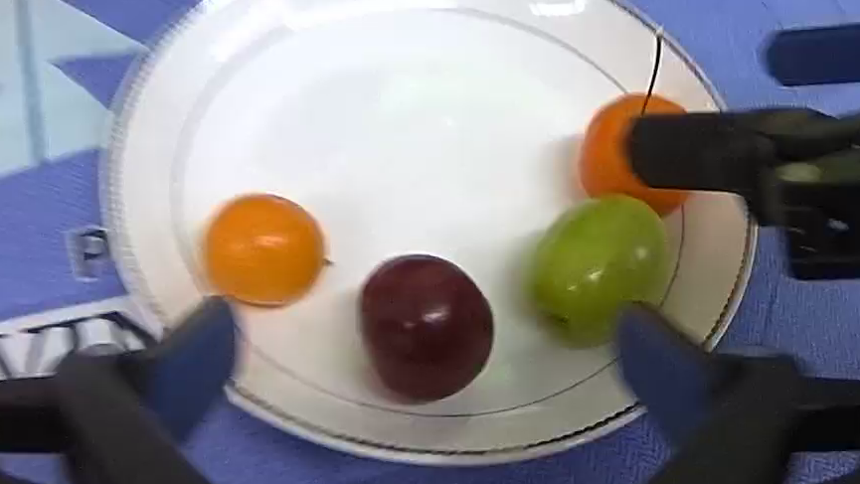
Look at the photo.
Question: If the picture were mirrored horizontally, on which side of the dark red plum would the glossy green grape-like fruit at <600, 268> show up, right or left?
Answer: Left.

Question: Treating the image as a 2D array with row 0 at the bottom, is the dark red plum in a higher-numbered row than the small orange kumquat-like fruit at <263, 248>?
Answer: No.

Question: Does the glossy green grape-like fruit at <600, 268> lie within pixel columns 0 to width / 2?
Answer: No.

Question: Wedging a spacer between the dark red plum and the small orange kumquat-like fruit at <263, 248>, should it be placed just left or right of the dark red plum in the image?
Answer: Left.

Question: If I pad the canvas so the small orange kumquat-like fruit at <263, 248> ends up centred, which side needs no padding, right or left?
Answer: Right.

